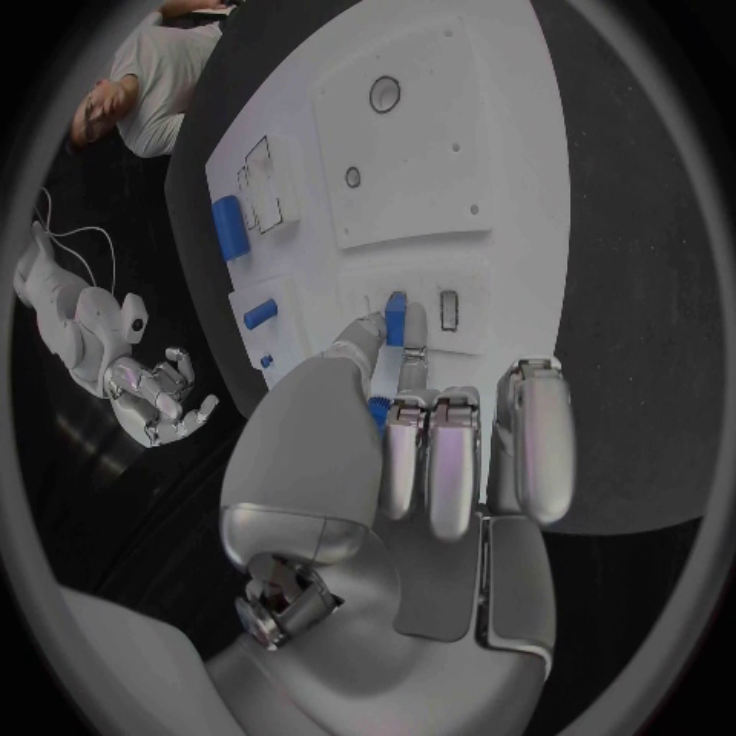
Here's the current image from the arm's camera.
How far back from the lens is the white task board at x=405, y=154? A rough figure will do. -> 4 inches
Is the spot at x=491, y=160 at less than 2 inches from the camera? Answer yes or no. -> no
In three-dimensional space, how far apart are the white task board at x=405, y=154 and the spot at x=491, y=160? A rough figure will do. -> 2 inches
